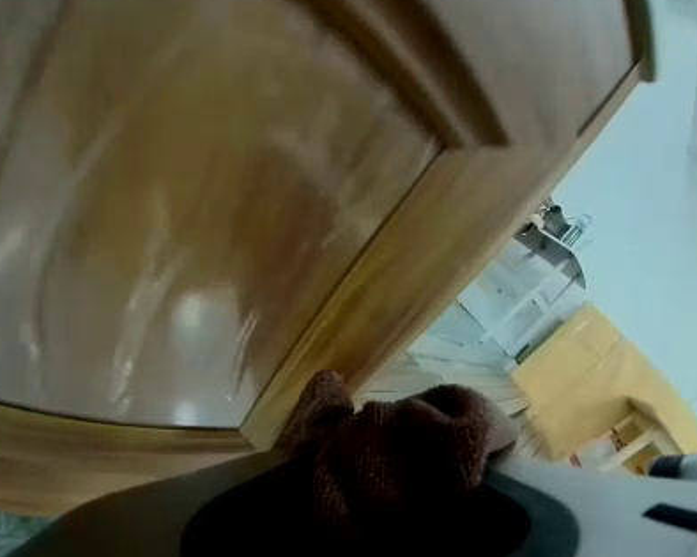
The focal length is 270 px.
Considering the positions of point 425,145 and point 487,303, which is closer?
point 425,145

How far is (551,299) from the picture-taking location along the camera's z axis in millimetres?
1595

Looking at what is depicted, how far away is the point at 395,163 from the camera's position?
84 millimetres

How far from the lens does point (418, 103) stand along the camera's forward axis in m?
0.07

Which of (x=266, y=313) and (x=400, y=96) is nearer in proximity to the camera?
(x=400, y=96)

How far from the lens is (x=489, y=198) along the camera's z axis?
0.10 meters

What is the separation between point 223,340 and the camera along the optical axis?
10.4 cm

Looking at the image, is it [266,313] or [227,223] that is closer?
[227,223]

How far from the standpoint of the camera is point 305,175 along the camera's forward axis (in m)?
0.08

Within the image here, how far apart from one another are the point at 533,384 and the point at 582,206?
1.52m

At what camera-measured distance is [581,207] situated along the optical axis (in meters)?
1.74

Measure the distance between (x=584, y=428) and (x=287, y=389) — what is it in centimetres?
218.7

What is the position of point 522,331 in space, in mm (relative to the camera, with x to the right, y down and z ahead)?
(1292, 372, 1722)

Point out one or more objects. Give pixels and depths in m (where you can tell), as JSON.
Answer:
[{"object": "cabinet door", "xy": [160, 181], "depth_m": 0.064}, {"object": "cloth", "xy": [397, 453]}]

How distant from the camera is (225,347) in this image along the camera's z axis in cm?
10.7

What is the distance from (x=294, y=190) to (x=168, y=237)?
1.59 inches

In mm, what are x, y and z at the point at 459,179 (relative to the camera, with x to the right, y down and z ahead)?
(39, -36, 89)

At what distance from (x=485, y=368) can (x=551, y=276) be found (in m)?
0.81
